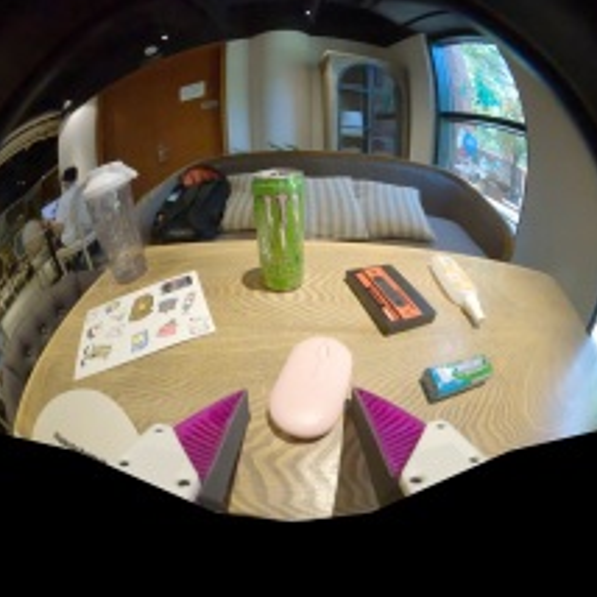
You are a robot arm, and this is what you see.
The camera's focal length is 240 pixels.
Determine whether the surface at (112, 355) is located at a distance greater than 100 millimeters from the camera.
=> Yes.
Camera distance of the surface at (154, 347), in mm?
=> 243 millimeters.
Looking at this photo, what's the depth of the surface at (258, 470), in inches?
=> 5.9 inches.
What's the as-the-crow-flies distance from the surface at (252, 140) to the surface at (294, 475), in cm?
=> 280.5 centimeters.
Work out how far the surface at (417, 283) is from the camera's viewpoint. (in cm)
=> 34.2 centimeters.
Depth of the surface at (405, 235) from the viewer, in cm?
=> 93.4 centimeters.
